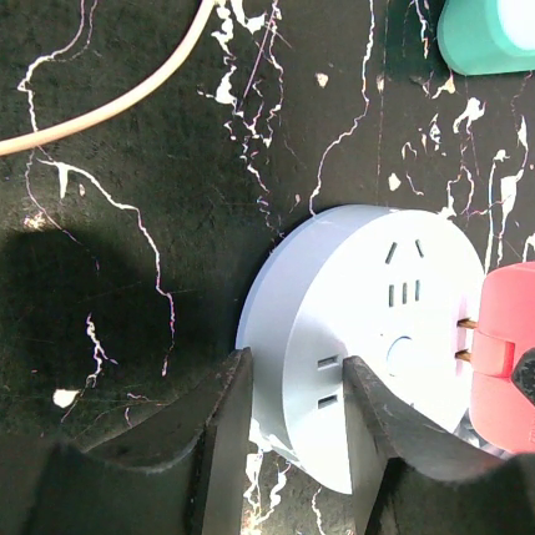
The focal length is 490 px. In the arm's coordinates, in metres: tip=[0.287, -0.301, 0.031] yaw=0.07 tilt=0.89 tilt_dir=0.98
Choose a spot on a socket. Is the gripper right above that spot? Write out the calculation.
Socket: pixel (367, 299)
Going straight down, the gripper lands at: (299, 367)
Offset right in the picture ≈ 0.020 m
Offset up in the picture ≈ 0.020 m
Picture right, in the arm's axes = (cos(yaw), sin(yaw)) = (cos(0.07), sin(0.07)) = (0.998, 0.070)
Picture up, in the arm's axes = (-sin(yaw), cos(yaw)) = (-0.070, 0.998)
Move = offset right × picture right + offset up × picture up = 0.020 × (0.998, 0.070) + 0.020 × (-0.070, 0.998) = (0.019, 0.021) m
Target = tip + move = (0.287, -0.301) + (0.019, 0.021) = (0.306, -0.280) m
Distance to move = √(0.019² + 0.021²) = 0.028 m
Lined up (within 0.02 m)? 0.028 ≥ 0.02, so no
